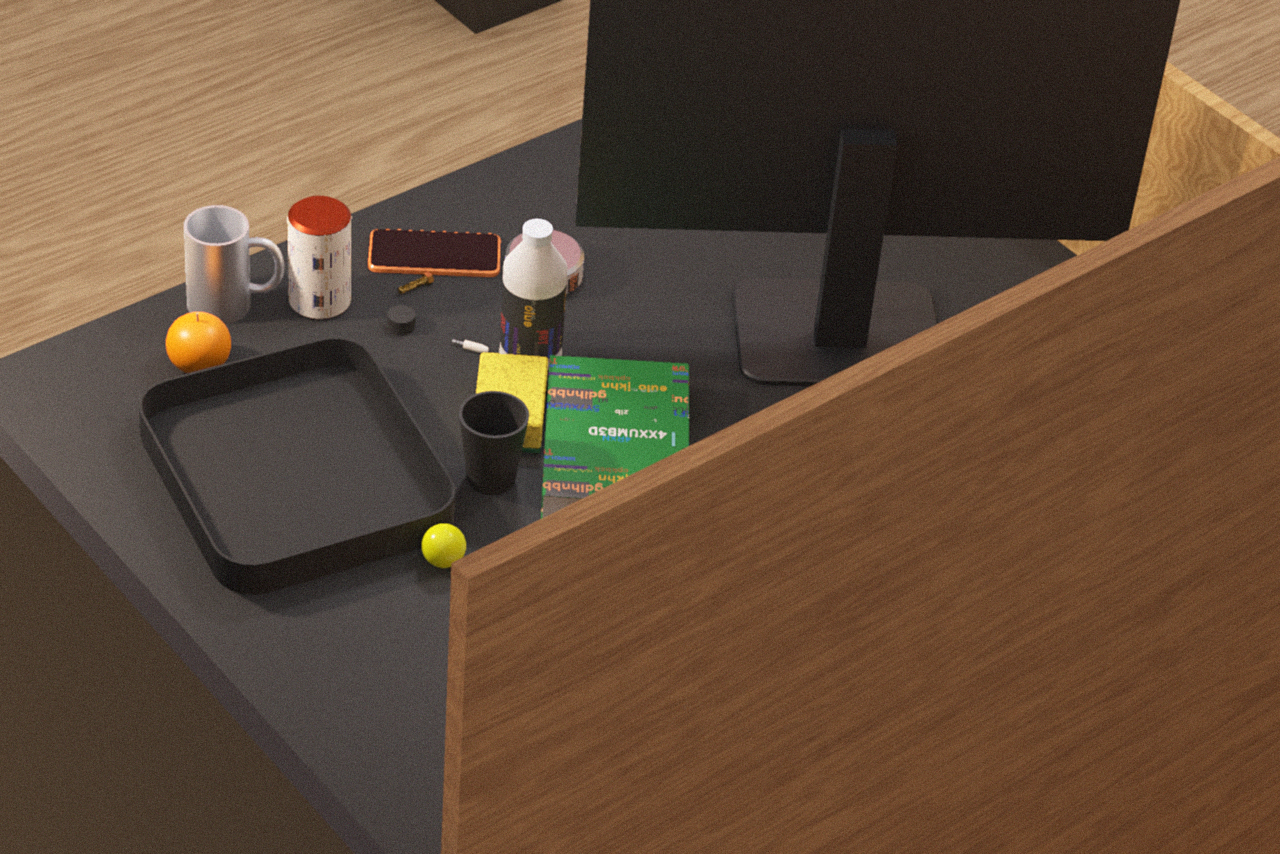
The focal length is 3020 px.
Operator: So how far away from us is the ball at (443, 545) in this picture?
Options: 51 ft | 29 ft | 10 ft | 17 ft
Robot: 10 ft
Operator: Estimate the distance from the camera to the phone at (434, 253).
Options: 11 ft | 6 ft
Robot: 11 ft
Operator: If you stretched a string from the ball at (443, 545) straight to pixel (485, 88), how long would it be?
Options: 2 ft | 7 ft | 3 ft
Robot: 7 ft
